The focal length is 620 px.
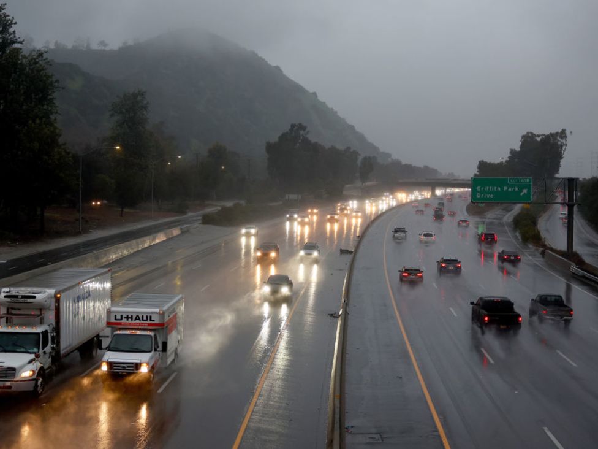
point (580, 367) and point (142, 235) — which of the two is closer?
point (580, 367)

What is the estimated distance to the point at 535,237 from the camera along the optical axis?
259ft

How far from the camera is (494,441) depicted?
15274 mm

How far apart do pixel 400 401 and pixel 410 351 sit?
6.50 m

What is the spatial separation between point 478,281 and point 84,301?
32.4 m

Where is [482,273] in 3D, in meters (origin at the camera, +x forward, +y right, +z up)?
(51.42, 15.23, -4.04)

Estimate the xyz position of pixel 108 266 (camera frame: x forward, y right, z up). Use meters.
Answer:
(48.25, -14.98, -3.30)

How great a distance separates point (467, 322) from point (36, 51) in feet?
221

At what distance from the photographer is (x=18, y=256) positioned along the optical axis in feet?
167

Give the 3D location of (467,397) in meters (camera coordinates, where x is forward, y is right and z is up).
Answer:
(18.93, 5.14, -5.29)

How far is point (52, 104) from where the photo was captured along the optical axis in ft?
254

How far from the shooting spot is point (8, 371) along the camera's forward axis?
17.3 metres

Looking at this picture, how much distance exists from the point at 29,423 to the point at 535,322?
2461cm

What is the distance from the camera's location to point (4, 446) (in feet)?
47.0

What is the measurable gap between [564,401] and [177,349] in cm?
1312

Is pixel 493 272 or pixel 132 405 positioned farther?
pixel 493 272

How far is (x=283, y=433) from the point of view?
1571cm

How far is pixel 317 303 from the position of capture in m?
35.9

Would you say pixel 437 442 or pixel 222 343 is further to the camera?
pixel 222 343

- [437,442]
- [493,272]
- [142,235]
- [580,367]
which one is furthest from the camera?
[142,235]

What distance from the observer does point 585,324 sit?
32.0m

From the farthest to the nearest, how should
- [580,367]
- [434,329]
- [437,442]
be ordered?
1. [434,329]
2. [580,367]
3. [437,442]

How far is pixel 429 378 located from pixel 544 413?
14.4 ft
